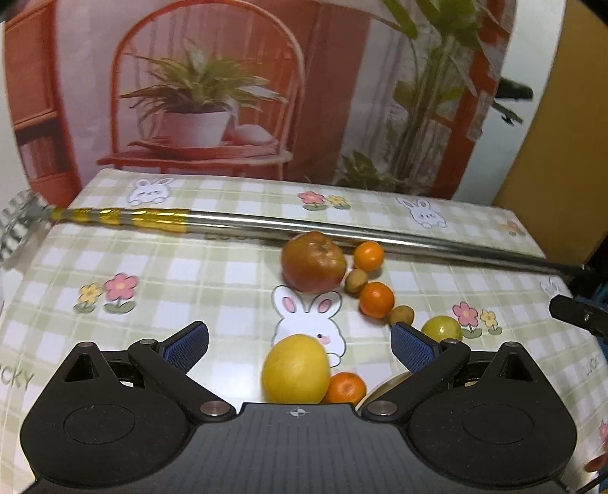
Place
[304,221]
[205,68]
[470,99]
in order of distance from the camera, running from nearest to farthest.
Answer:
[304,221] < [205,68] < [470,99]

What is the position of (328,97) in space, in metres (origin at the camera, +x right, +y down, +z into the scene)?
(0.057, -0.321, 0.510)

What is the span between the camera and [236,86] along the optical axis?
46.5 centimetres

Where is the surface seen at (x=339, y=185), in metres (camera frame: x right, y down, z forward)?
(0.095, -0.171, 0.672)

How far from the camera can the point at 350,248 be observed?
1.137 feet

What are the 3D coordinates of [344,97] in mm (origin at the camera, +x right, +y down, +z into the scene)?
(90, -326, 514)

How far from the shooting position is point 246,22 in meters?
0.374

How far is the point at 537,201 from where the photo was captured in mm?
466

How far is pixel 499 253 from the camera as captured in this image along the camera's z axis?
1.175 ft

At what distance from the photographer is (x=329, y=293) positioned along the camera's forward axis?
0.965 ft

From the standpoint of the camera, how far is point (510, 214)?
52.2 cm

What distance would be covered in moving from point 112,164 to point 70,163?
4.80 inches

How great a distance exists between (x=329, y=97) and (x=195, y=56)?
0.918 feet

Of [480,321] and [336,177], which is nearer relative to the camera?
[480,321]

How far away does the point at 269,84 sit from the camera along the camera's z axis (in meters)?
0.474

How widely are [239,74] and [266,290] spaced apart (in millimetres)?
419

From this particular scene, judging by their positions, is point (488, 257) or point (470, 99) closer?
point (488, 257)

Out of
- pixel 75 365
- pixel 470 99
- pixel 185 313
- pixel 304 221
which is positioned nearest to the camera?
pixel 75 365

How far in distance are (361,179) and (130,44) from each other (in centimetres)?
60.6

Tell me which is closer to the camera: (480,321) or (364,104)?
(480,321)

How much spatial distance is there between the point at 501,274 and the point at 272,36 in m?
0.564

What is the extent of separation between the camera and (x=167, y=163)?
555 millimetres

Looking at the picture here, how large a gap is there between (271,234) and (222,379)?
174mm
